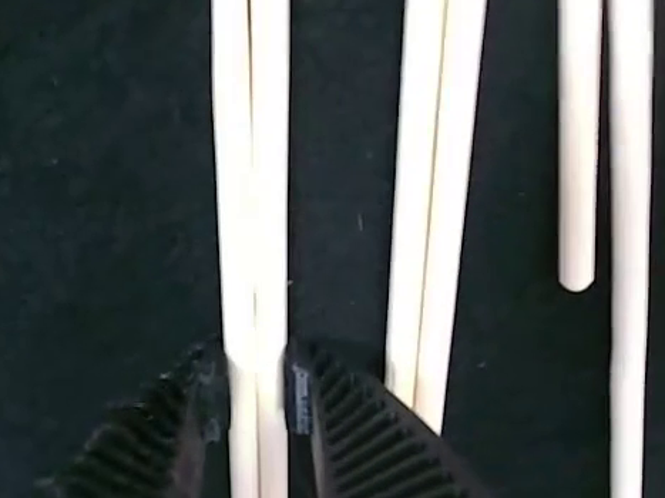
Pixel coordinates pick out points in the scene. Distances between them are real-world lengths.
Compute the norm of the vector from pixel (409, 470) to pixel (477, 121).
5.6 centimeters

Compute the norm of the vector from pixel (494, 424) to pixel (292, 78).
7.7 centimeters

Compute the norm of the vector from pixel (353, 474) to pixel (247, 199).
4.6 centimeters

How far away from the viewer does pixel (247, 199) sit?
10.6 centimeters

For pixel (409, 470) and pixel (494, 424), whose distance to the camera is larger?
pixel (494, 424)

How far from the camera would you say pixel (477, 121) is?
10.8 centimeters

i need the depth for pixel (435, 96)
10.5 centimeters

